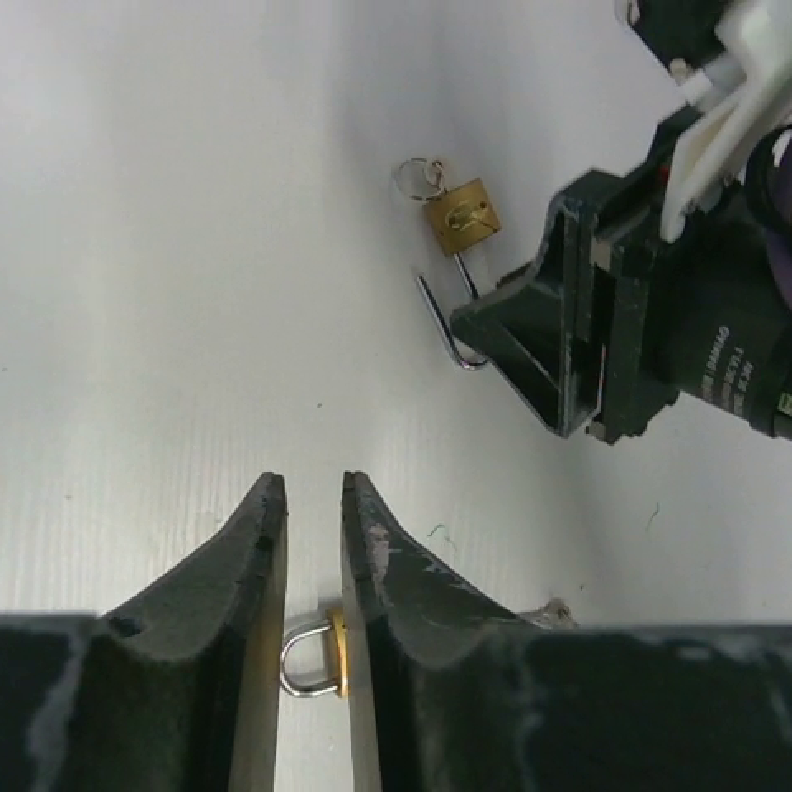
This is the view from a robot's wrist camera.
What advance is still needed to bring the fingertips level with the brass padlock seen at <459, 213> (cm)?
Answer: 18.9 centimeters
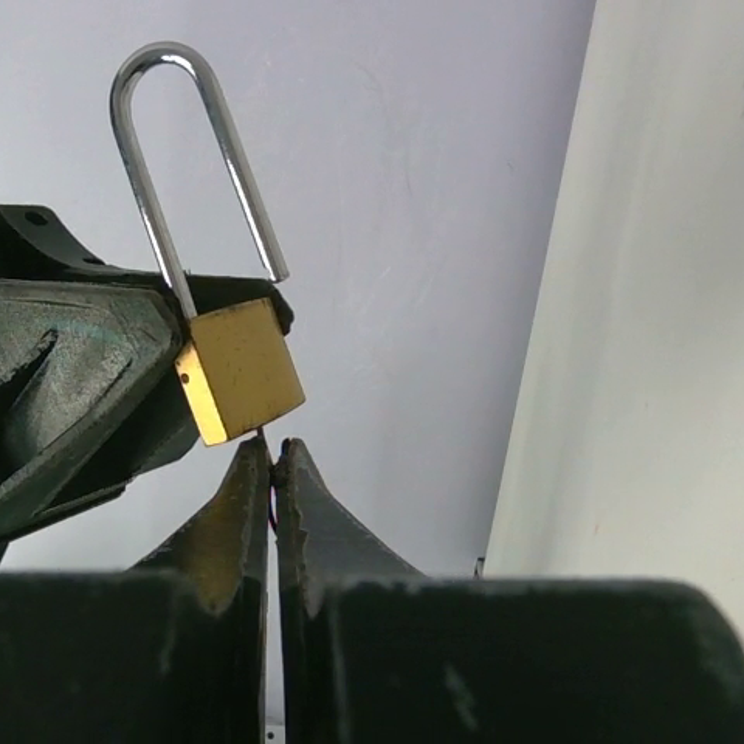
What advance is still needed to bring the fingertips level with the padlock seen at <237, 372> (cm)?
Answer: 0.8 centimeters
